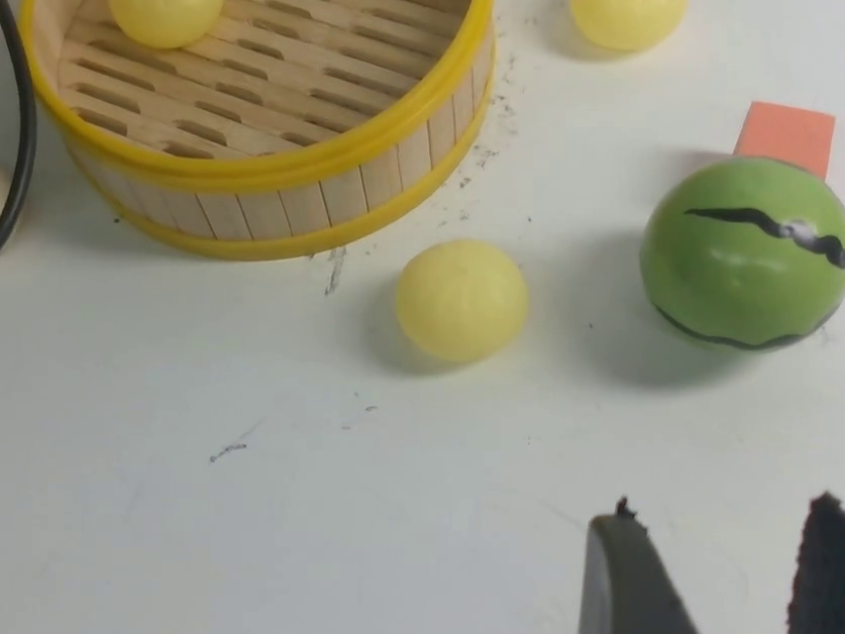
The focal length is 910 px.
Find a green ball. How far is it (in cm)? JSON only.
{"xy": [749, 237], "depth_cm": 32.1}
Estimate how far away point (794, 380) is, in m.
0.370
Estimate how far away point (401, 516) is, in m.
0.365
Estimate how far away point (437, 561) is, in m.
0.355
